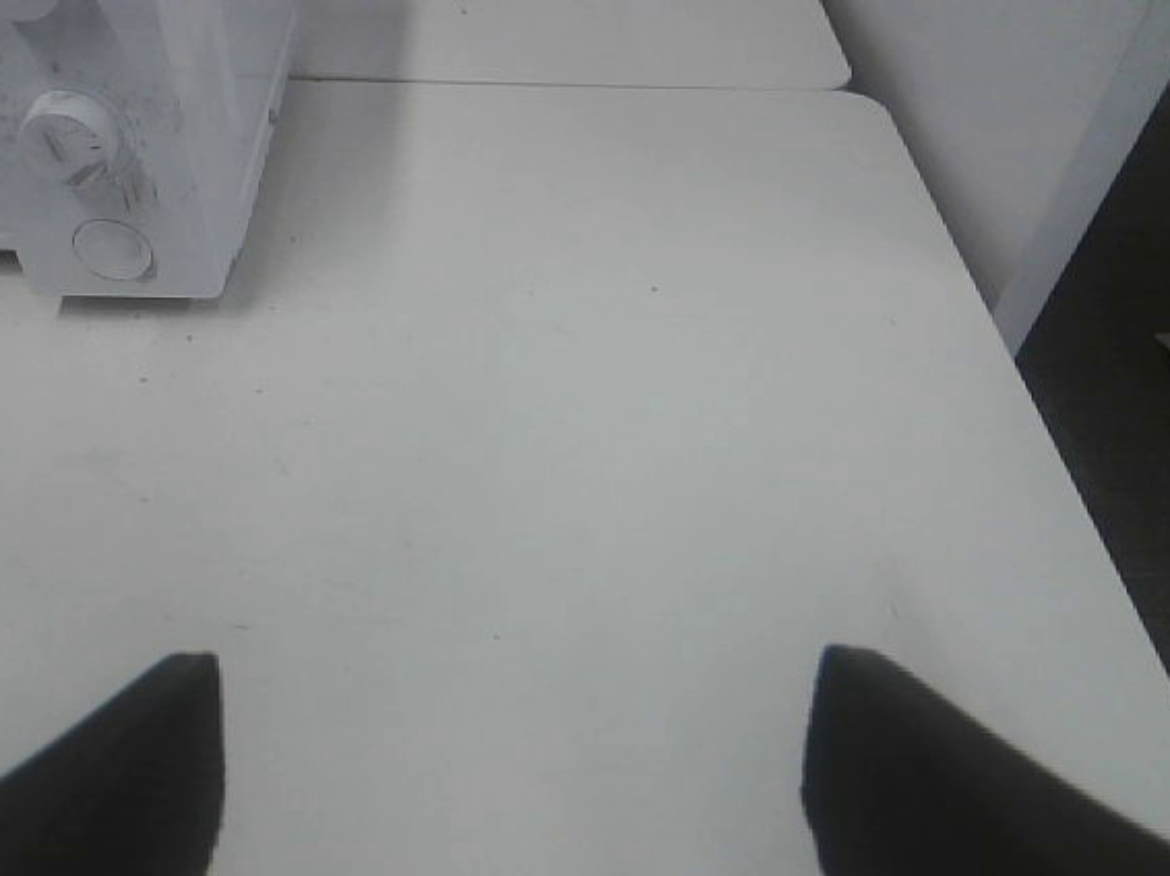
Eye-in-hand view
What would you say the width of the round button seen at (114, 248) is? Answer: 34 mm
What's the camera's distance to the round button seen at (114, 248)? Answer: 489 mm
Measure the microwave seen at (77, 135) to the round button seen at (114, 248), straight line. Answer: 71 mm
